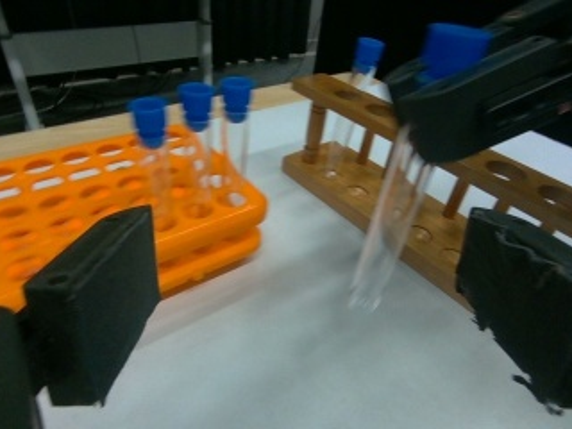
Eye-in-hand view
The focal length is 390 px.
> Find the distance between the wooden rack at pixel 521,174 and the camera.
The depth is 22.4cm.
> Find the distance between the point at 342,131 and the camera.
The depth is 30.6cm.
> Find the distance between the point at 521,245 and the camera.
The depth is 7.8cm.
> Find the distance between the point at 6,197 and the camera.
The depth is 22.3cm.
